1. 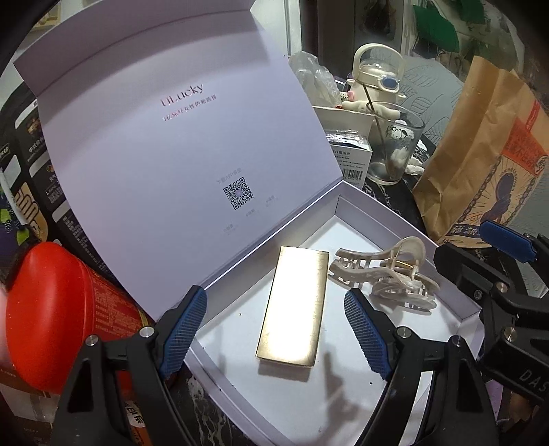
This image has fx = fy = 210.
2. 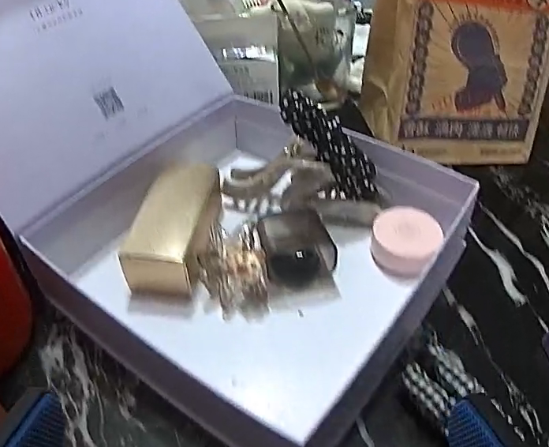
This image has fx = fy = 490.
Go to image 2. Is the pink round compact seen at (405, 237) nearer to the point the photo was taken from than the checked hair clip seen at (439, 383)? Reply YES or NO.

NO.

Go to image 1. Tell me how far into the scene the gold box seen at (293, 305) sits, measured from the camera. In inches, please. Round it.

Roughly 6 inches.

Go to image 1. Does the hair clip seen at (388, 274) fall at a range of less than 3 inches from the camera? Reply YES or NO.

NO.

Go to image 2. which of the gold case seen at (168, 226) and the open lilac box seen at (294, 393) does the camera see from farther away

The gold case.

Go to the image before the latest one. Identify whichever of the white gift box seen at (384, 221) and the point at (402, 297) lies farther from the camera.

The white gift box seen at (384, 221).

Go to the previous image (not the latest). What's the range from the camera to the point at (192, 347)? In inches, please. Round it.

Roughly 6 inches.

